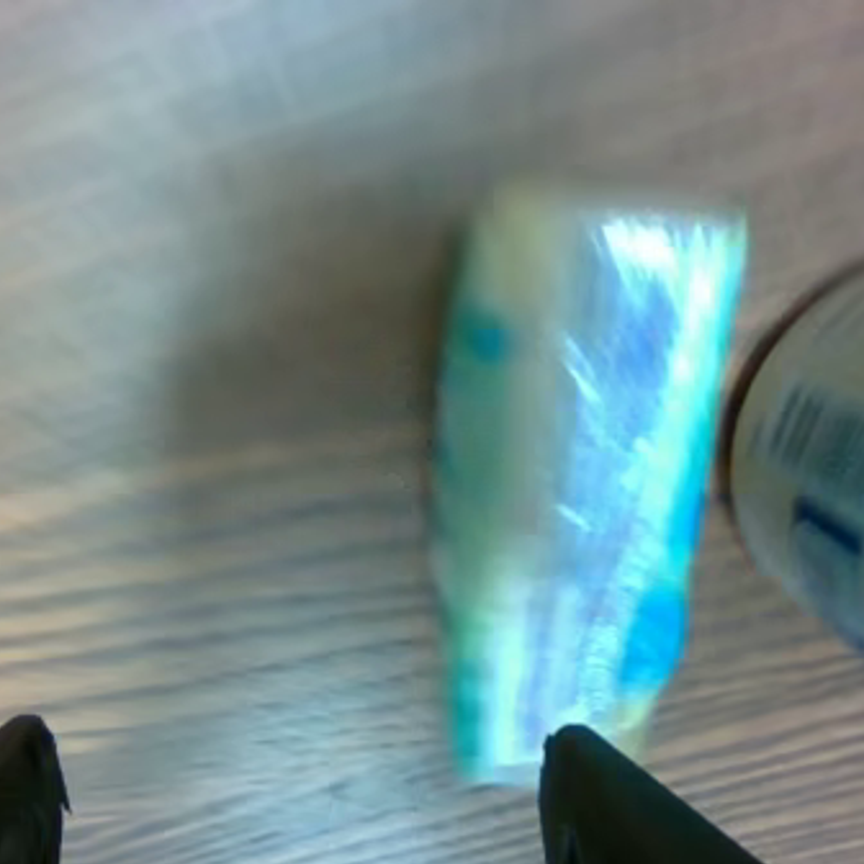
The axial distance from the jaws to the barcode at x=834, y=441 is 40 millimeters.
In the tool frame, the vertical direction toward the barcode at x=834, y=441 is up.
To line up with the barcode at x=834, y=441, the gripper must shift right.
